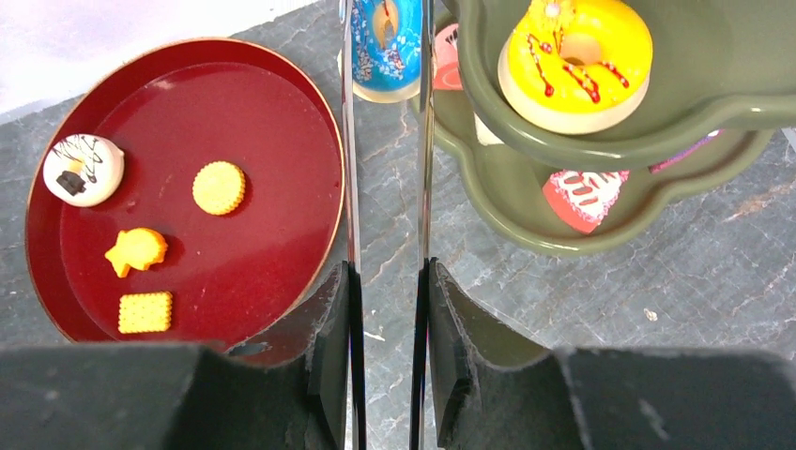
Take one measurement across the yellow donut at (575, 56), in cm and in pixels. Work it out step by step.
Physical size: about 6.5 cm
Edges: (498, 67), (650, 67)
Size in pixels = 650 - 498 = 152 px
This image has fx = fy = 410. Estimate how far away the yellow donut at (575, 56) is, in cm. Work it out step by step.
Depth = focal length * physical size / size in pixels = 410 * 6.5 / 152 = 17.5 cm
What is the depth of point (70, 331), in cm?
33.9
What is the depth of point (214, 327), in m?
0.341
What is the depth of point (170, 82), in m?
0.405
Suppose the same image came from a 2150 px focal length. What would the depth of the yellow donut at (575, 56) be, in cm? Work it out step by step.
Depth = focal length * physical size / size in pixels = 2150 * 6.5 / 152 = 91.9 cm
